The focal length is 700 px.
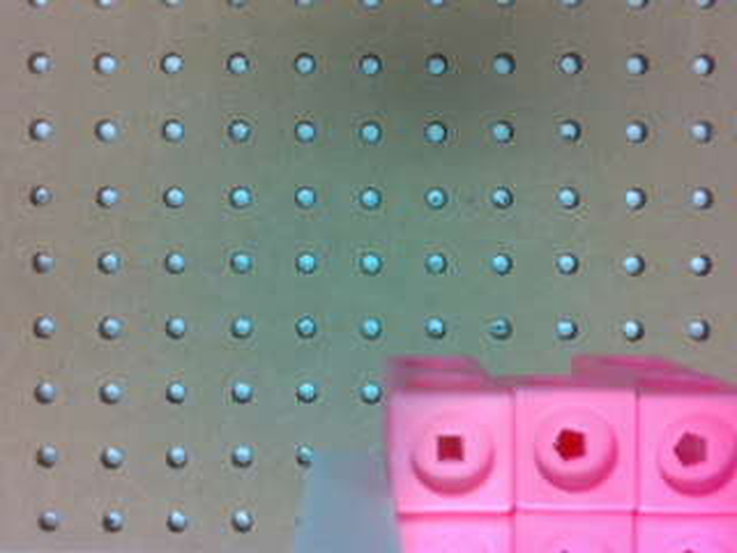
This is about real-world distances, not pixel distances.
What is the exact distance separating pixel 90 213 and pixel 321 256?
89 mm

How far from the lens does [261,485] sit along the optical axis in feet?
0.904

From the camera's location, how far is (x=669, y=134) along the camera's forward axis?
0.883ft

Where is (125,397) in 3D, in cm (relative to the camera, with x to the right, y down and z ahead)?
(-9.4, 4.7, 27.4)

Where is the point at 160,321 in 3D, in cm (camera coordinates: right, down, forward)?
(-8.1, 1.8, 27.3)

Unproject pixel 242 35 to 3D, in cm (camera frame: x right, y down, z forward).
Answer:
(-4.8, -9.0, 26.8)

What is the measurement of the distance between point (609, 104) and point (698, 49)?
0.129 ft

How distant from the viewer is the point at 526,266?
271mm

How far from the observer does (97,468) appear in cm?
27.5

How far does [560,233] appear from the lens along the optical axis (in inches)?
10.66

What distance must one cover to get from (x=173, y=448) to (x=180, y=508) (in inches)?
0.93

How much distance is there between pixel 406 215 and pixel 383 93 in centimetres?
4.7

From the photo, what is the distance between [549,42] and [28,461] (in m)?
0.255

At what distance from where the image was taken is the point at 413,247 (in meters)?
0.271

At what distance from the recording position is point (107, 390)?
0.899ft

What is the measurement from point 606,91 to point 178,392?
200 millimetres

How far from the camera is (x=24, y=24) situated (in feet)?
0.881

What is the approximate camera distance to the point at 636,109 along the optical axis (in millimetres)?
269
